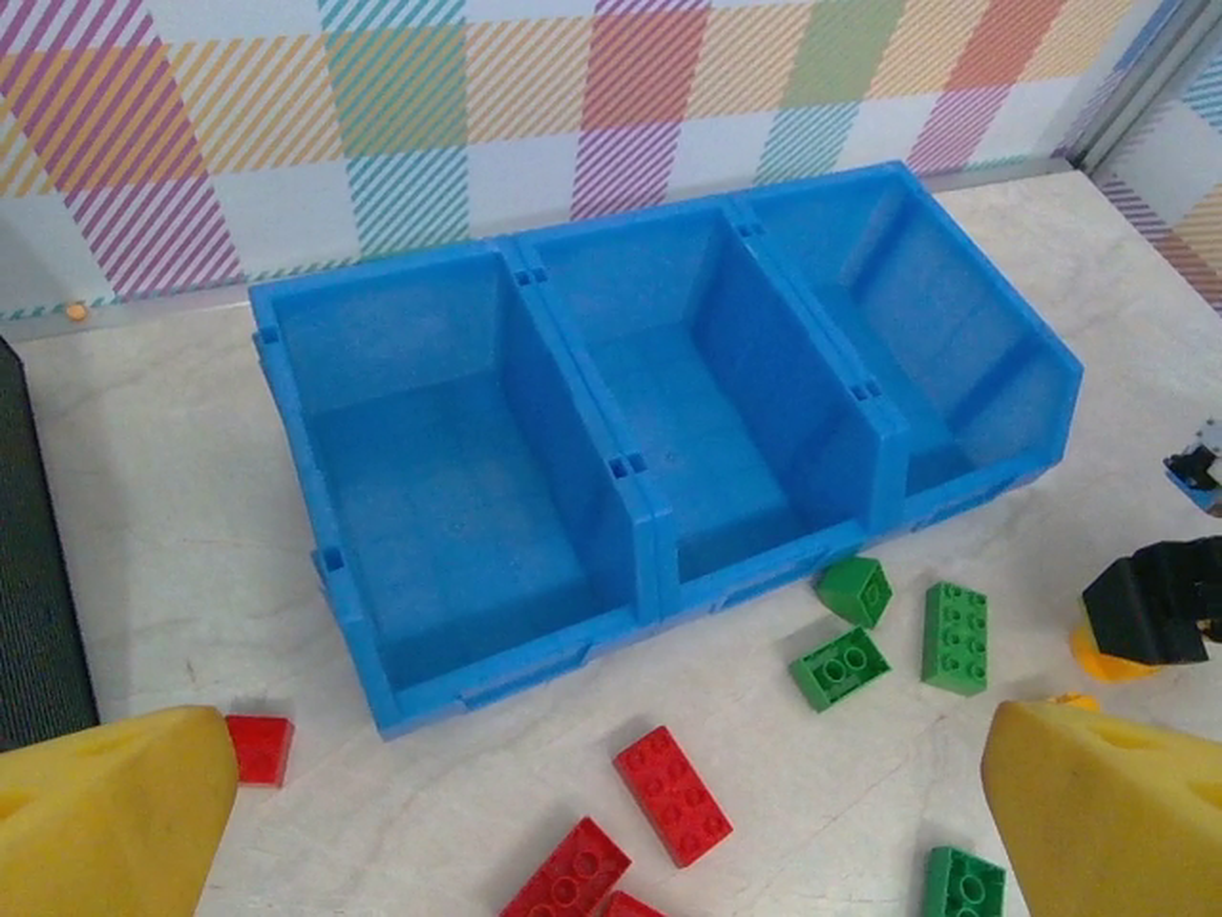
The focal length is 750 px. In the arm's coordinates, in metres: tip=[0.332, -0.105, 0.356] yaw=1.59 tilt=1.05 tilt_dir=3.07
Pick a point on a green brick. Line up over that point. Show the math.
Green brick: pixel (846, 663)
Spot straight below the gripper: (503, 907)
Offset right in the image ≈ 0.192 m
Offset up in the image ≈ 0.122 m
Image right, in the arm's axes = (cos(yaw), sin(yaw)) = (cos(1.59), sin(1.59)) = (-0.019, 1.000)
Image up, in the arm's axes = (-sin(yaw), cos(yaw)) = (-1.000, -0.019)
Move = offset right × image right + offset up × image up = 0.192 × (-0.019, 1.000) + 0.122 × (-1.000, -0.019) = (-0.126, 0.190) m
New position = tip + move = (0.332, -0.105) + (-0.126, 0.190) = (0.206, 0.085) m
Length of the move = √((-0.126)² + 0.190²) = 0.228 m
Lined up to begin with (within 0.02 m)? 0.228 ≥ 0.02, so no
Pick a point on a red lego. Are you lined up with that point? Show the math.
Red lego: pixel (655, 768)
Spot straight below the gripper: (503, 907)
Offset right in the image ≈ 0.076 m
Offset up in the image ≈ 0.064 m
Image right, in the arm's axes = (cos(yaw), sin(yaw)) = (cos(1.59), sin(1.59)) = (-0.019, 1.000)
Image up, in the arm's axes = (-sin(yaw), cos(yaw)) = (-1.000, -0.019)
Move = offset right × image right + offset up × image up = 0.076 × (-0.019, 1.000) + 0.064 × (-1.000, -0.019) = (-0.065, 0.075) m
New position = tip + move = (0.332, -0.105) + (-0.065, 0.075) = (0.267, -0.030) m
Length of the move = √((-0.065)² + 0.075²) = 0.099 m
Lined up (within 0.02 m)? 0.099 ≥ 0.02, so no
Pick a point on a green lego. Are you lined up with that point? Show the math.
Green lego: pixel (854, 587)
Spot straight below the gripper: (503, 907)
Offset right in the image ≈ 0.202 m
Offset up in the image ≈ 0.167 m
Image right, in the arm's axes = (cos(yaw), sin(yaw)) = (cos(1.59), sin(1.59)) = (-0.019, 1.000)
Image up, in the arm's axes = (-sin(yaw), cos(yaw)) = (-1.000, -0.019)
Move = offset right × image right + offset up × image up = 0.202 × (-0.019, 1.000) + 0.167 × (-1.000, -0.019) = (-0.171, 0.199) m
New position = tip + move = (0.332, -0.105) + (-0.171, 0.199) = (0.161, 0.094) m
Length of the move = √((-0.171)² + 0.199²) = 0.262 m
Lined up (within 0.02 m)? 0.262 ≥ 0.02, so no
